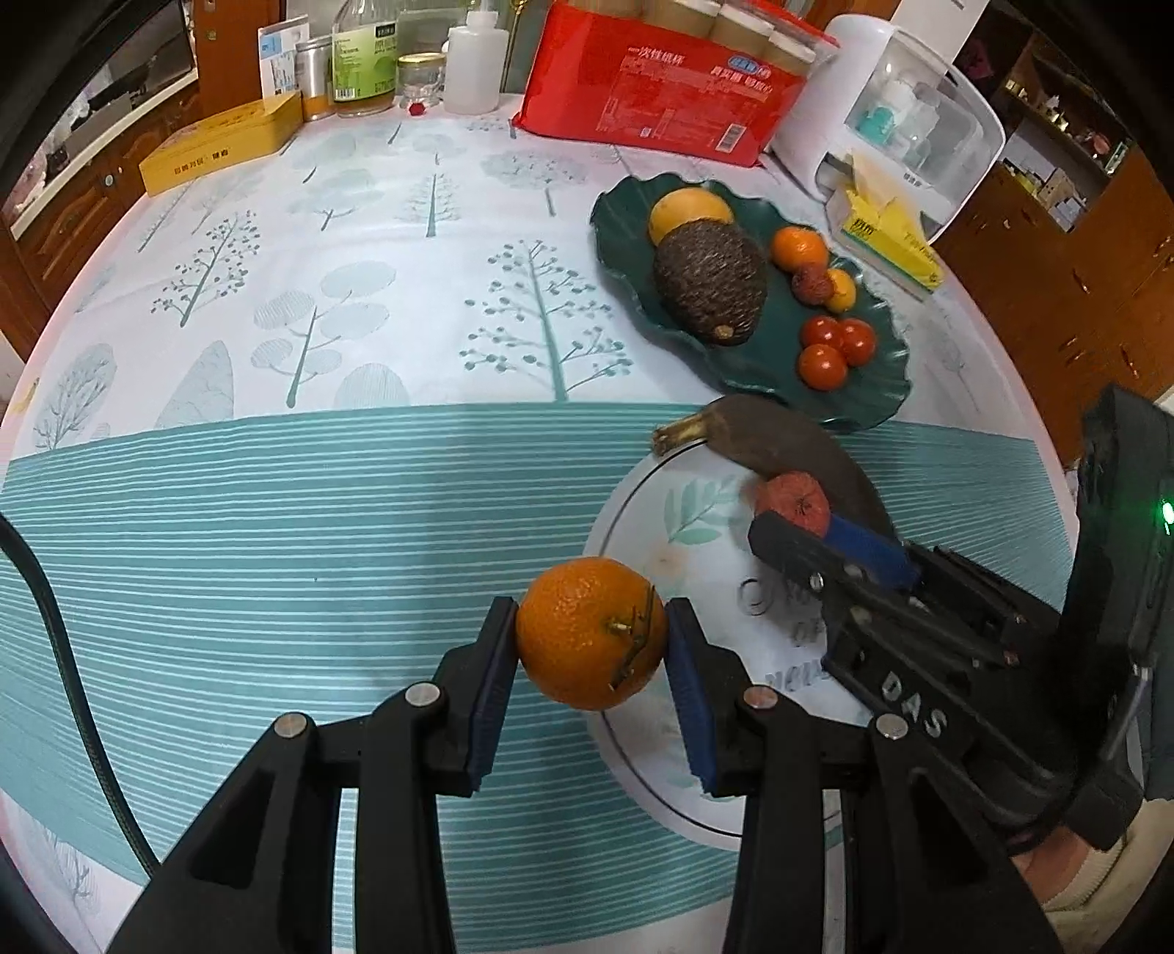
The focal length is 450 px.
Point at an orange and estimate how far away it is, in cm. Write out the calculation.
Position in the image: (585, 614)
Edge pixels: (524, 596), (655, 669)
Size in pixels = sqrt((655 - 524)^2 + (669 - 596)^2) = 150 px
Physical size ≈ 3.5 cm
Depth = focal length * physical size / size in pixels = 450 * 3.5 / 150 = 10.5 cm
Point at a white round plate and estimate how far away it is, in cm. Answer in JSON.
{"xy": [674, 521], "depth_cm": 18.9}
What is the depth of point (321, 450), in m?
0.167
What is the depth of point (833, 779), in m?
0.058
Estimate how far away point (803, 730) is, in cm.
6.3
